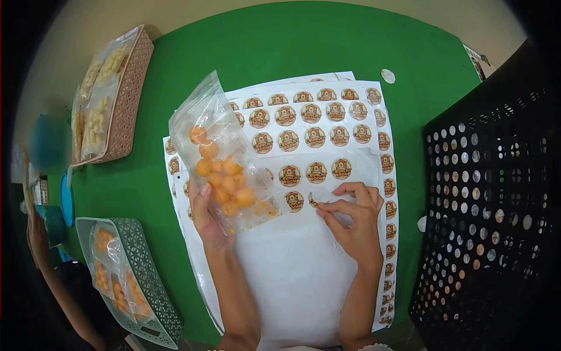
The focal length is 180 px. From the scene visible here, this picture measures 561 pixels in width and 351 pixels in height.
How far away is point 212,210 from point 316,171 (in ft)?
0.50

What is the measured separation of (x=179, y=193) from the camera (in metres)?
0.25

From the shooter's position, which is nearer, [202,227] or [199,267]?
[202,227]

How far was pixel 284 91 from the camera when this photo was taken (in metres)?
0.26

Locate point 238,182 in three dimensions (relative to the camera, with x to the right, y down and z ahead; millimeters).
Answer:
(-46, 12, 171)

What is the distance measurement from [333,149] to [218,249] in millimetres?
213

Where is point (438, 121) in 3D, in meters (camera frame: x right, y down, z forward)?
(0.259, -0.083, 0.212)

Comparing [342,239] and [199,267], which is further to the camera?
[199,267]

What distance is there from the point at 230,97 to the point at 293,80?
10.6cm

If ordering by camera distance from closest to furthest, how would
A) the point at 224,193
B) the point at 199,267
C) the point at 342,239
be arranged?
the point at 224,193
the point at 342,239
the point at 199,267

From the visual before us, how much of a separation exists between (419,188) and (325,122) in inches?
8.46

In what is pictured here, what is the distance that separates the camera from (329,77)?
0.27 metres

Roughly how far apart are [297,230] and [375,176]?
146 mm

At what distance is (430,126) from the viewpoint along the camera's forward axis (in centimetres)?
24.0

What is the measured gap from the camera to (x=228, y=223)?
0.19 meters

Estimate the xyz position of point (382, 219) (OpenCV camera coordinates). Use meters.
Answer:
(0.159, 0.080, 0.253)

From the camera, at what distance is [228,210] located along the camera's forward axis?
18.0 centimetres

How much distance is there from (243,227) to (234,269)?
3.52 inches

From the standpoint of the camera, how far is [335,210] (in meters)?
0.23

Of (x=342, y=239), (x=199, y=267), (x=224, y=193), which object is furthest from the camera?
(x=199, y=267)

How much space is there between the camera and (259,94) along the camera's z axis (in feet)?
0.87

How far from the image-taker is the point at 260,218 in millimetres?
182

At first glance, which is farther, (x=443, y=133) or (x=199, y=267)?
(x=199, y=267)
